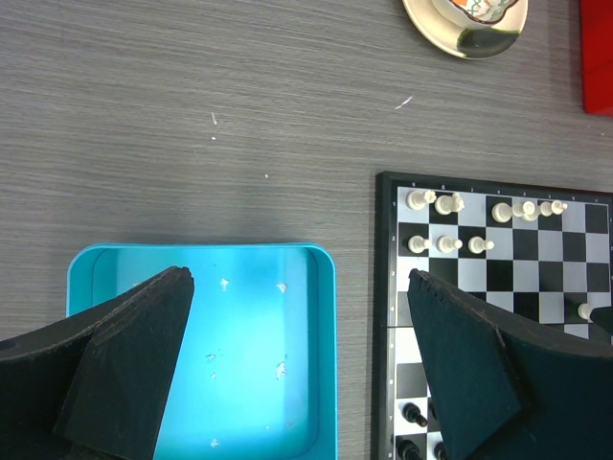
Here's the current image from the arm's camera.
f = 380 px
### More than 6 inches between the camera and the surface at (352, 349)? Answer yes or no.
Yes

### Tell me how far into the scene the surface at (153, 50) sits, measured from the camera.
12.5 inches

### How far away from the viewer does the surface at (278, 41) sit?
13.6 inches

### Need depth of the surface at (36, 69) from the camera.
11.6 inches

